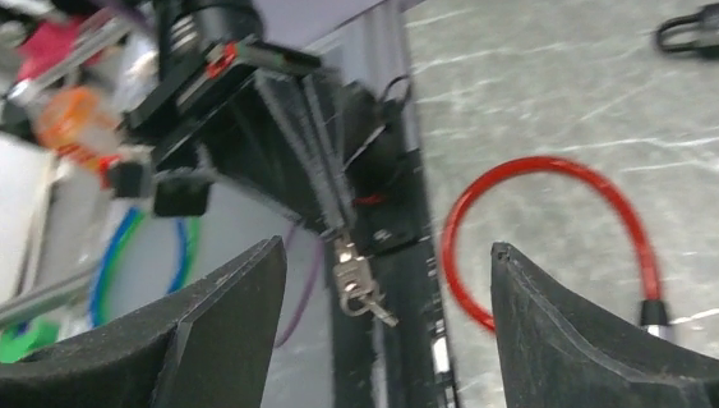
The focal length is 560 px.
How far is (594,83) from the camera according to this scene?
533mm

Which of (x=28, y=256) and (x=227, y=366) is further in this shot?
(x=28, y=256)

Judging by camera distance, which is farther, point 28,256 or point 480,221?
point 28,256

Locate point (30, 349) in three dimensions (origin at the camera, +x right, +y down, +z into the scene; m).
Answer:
(-0.470, 0.208, 0.838)

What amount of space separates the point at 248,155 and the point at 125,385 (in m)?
0.214

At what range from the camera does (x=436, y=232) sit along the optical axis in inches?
21.78

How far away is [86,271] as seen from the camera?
0.831 metres

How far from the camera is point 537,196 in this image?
51.1 centimetres

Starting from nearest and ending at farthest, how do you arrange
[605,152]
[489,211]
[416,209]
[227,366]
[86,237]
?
1. [227,366]
2. [605,152]
3. [489,211]
4. [416,209]
5. [86,237]

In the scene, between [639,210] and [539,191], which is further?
[539,191]

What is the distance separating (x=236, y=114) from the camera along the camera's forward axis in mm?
266

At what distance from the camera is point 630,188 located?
46.4 centimetres

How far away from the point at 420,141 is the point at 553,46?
0.179 meters

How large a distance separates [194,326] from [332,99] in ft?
0.663

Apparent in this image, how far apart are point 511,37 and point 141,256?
1.901ft

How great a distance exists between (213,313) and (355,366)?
45.0 cm

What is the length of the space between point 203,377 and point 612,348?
2.55 inches

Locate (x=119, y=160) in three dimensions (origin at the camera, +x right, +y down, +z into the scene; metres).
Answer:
(-0.147, -0.027, 0.353)

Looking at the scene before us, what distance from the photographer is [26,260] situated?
2.777 metres

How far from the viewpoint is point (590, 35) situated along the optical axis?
564mm

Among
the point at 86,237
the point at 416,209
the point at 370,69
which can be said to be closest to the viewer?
the point at 416,209

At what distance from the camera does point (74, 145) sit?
2.726 ft

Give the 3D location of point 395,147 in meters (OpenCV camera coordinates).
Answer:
(0.040, -0.062, 0.605)
